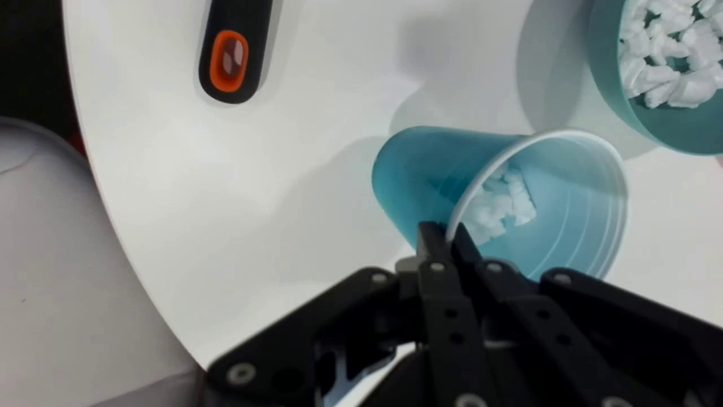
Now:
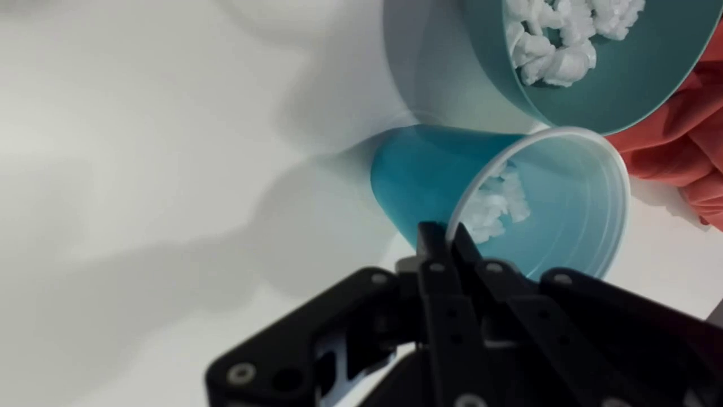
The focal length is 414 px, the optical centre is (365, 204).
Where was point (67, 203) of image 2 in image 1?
[294, 206]
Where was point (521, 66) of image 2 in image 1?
[644, 93]
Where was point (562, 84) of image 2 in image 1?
[688, 106]
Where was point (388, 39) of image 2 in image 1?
[520, 80]
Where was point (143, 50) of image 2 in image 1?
[346, 105]
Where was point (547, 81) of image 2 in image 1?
[671, 104]
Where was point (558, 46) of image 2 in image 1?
[684, 71]
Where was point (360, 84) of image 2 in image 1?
[496, 116]
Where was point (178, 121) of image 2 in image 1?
[364, 151]
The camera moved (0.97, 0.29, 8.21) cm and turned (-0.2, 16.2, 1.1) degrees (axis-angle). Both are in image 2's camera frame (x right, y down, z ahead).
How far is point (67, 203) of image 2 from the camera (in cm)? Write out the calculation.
In image 1: (294, 206)
Lens distortion: small
Without the rotation = (294, 206) rotated by (0.2, -16.2, -1.1) degrees = (164, 207)
Parallax in x = 164 - 67 = 97 px
Pixels from centre = 164 - 365 = -201 px
Depth = (focal length * move right - pixels from centre * move ahead) / parallax = (414 * 0.97 - (-201) * 8.21) / 97 = (401.58 - (-1650.21)) / 97 = 2051.79 / 97 = 21.2 cm
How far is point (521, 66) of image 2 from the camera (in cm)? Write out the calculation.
In image 1: (644, 93)
Lens distortion: small
Without the rotation = (644, 93) rotated by (0.2, -16.2, -1.1) degrees = (496, 102)
Parallax in y = 102 - 66 = 36 px
Pixels from centre = 102 - 204 = -102 px
Depth = (focal length * move down - pixels from centre * move ahead) / parallax = (414 * 0.29 - (-102) * 8.21) / 36 = (120.06 - (-837.42)) / 36 = 957.48 / 36 = 26.6 cm
